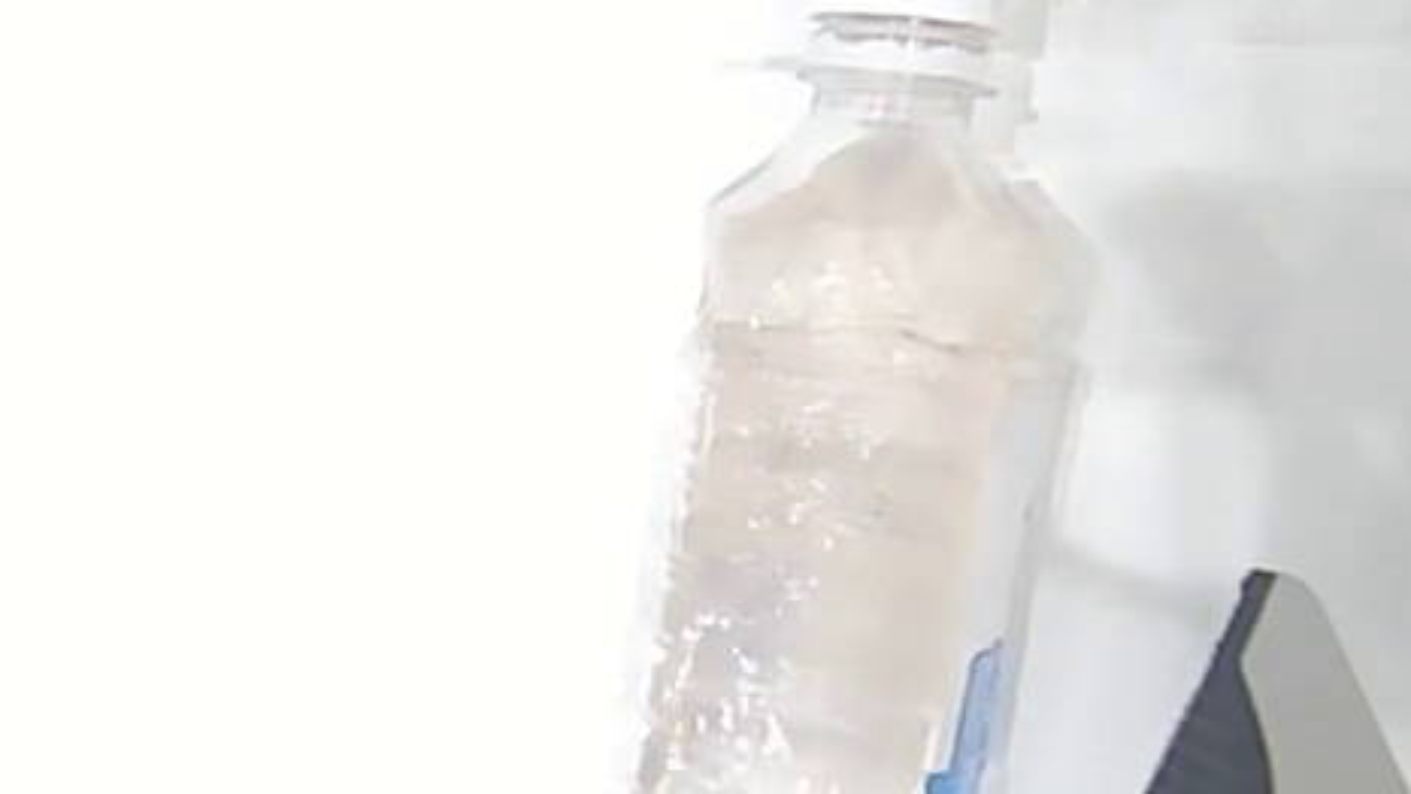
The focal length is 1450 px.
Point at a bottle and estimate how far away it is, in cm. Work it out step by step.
Position in the image: (882, 365)
Edges: (684, 453), (1042, 514)
Size in the image = sqrt((1042 - 684)**2 + (514 - 453)**2) = 363 px
Physical size ~ 6.4 cm
Depth = focal length * physical size / size in the image = 1450 * 6.4 / 363 = 25.6 cm
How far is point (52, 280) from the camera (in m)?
0.331
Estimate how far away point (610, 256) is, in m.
0.285
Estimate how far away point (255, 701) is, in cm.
34.0
